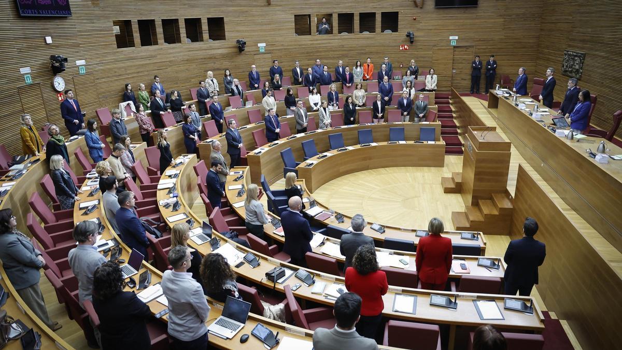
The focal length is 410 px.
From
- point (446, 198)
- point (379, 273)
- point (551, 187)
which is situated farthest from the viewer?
point (446, 198)

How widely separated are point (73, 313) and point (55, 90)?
7886mm

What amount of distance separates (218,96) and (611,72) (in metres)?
10.6

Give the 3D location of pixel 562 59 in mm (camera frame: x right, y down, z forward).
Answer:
(7967, -3659, 13070)

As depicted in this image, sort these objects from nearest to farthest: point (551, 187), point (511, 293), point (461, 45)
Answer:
point (511, 293) < point (551, 187) < point (461, 45)

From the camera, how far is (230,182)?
7922 millimetres

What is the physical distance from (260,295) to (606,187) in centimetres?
480

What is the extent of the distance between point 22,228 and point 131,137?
13.5 feet

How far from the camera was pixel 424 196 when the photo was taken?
9.45 m

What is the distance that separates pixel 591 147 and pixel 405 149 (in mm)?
4971

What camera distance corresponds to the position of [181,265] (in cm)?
318

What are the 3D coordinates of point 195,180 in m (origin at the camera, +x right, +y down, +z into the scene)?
(-2.55, 0.13, 9.09)

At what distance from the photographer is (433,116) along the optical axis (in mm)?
11844

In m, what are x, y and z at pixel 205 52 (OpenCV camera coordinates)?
(-3.63, -4.19, 14.16)

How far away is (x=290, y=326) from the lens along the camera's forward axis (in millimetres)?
3588

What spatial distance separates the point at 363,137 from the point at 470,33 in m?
7.56

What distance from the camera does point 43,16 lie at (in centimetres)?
970

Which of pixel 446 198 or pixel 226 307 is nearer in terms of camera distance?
pixel 226 307

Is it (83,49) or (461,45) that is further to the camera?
(461,45)

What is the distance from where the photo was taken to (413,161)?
37.1 feet

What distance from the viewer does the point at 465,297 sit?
4211mm

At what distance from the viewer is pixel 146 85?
12688mm

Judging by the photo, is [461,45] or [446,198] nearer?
[446,198]
